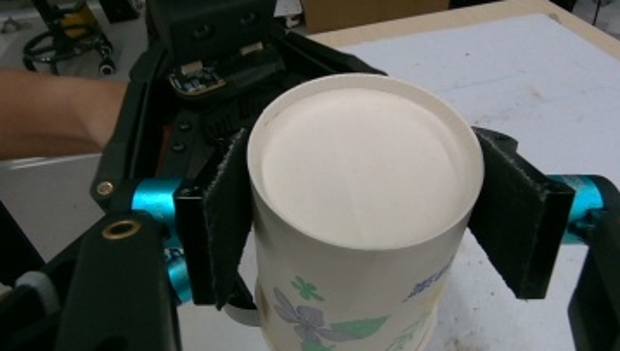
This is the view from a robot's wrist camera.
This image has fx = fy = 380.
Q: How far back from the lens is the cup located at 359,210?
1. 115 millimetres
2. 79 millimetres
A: 2
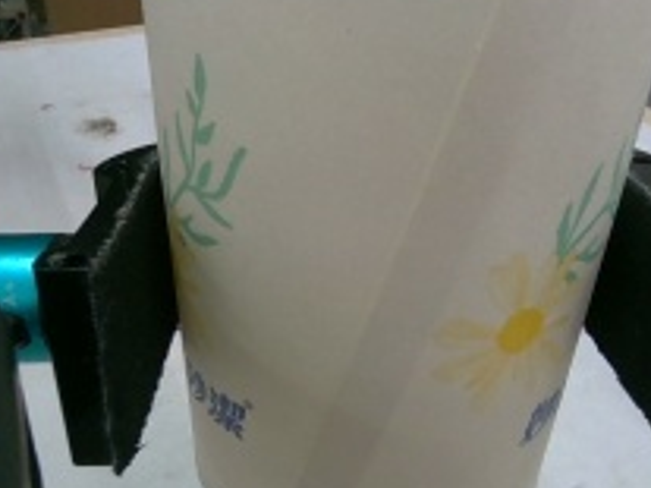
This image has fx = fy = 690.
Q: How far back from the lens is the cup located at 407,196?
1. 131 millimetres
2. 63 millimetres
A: 2
